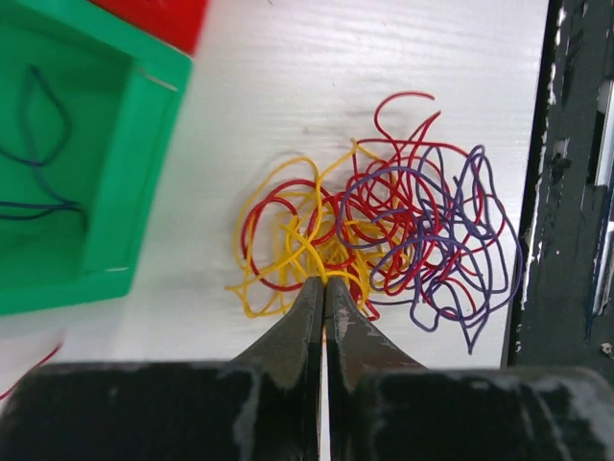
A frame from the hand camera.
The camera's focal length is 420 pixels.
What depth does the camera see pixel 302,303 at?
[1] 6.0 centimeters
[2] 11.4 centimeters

2

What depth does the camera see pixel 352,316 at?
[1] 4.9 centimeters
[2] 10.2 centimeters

2

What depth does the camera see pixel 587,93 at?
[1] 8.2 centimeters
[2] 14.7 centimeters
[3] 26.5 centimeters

3

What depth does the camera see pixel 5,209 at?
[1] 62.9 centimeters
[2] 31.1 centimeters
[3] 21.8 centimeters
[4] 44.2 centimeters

3

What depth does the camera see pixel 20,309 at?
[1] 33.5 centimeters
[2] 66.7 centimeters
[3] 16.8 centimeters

3

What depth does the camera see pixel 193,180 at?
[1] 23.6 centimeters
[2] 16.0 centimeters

1

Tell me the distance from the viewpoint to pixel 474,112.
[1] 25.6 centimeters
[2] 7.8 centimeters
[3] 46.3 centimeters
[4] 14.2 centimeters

1

